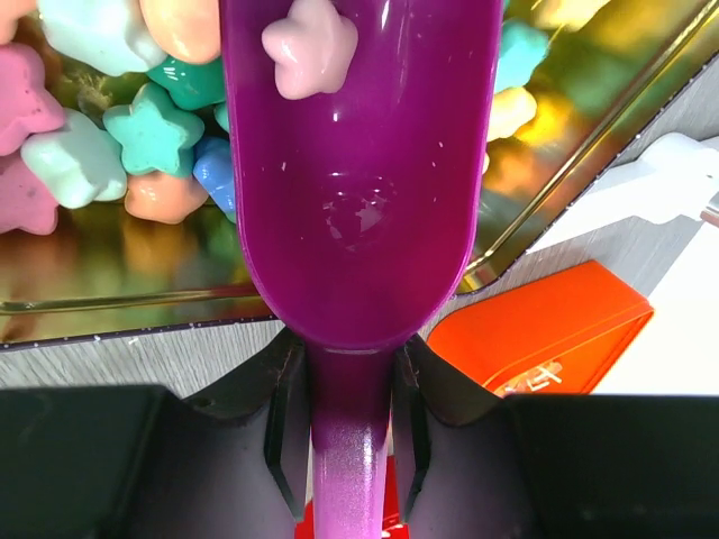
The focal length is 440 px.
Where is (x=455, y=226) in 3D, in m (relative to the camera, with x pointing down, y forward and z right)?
(-0.011, 0.115, 0.025)

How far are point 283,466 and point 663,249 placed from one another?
1.605 feet

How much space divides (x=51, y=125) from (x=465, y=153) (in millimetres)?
97

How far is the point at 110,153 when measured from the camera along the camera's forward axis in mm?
111

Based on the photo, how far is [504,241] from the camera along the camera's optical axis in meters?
0.178

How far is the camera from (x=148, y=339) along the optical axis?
186 mm

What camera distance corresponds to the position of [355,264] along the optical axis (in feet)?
0.415

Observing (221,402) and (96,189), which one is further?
(96,189)

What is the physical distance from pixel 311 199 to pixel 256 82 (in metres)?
0.035

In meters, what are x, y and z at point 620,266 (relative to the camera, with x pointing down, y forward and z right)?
(-0.002, 0.412, 0.245)

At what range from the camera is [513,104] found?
0.147 m

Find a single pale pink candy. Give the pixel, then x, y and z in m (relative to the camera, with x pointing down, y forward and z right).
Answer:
(309, 45), at (-0.050, 0.099, -0.012)

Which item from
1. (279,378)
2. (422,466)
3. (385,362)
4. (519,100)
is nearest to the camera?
(422,466)

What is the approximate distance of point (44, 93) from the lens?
0.096 metres

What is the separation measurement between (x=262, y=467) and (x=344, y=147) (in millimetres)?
89

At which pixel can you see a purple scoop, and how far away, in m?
(360,201), 0.130 m

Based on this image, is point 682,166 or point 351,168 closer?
point 351,168

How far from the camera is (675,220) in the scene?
407 mm

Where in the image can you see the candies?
[101,136]

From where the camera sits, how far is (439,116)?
0.112 metres
